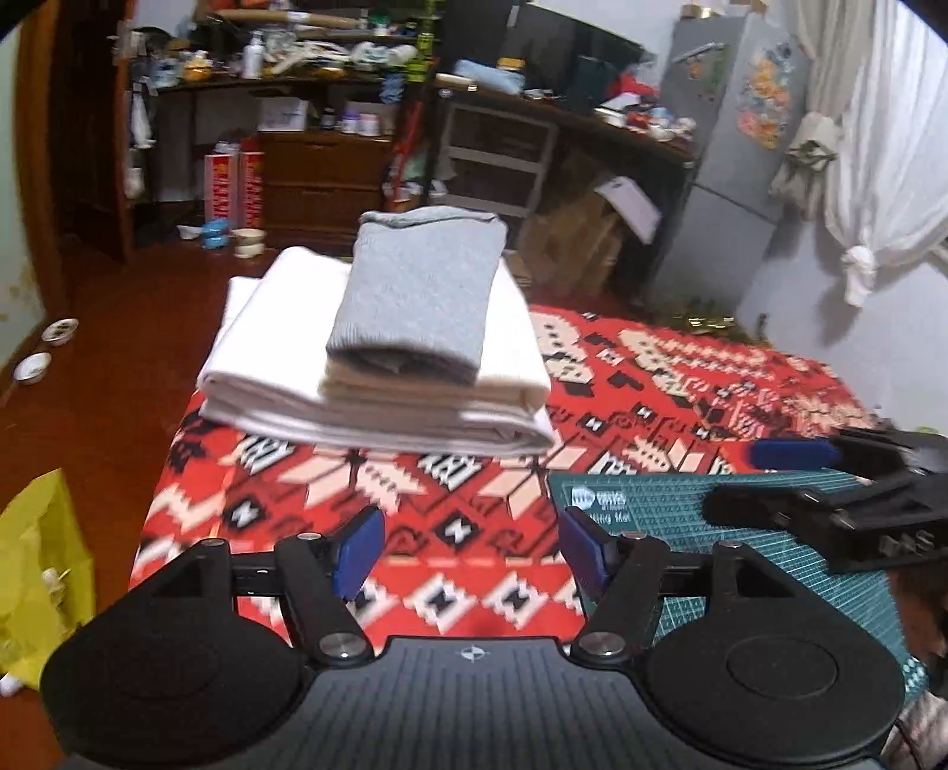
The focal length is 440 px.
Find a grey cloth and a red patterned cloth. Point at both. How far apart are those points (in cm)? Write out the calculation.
Grey cloth: at (413, 311), depth: about 25.7 cm
Red patterned cloth: at (472, 562), depth: about 24.9 cm
Difference across the image: about 15.3 cm
Depth difference = 25.7 - 24.9 = 0.8 cm
Straight-line distance = sqrt(difference across the image^2 + depth difference^2) = sqrt(15.3^2 + 0.8^2) = 15.3 cm
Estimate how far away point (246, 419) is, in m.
0.27
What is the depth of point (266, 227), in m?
1.51
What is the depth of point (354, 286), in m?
0.26
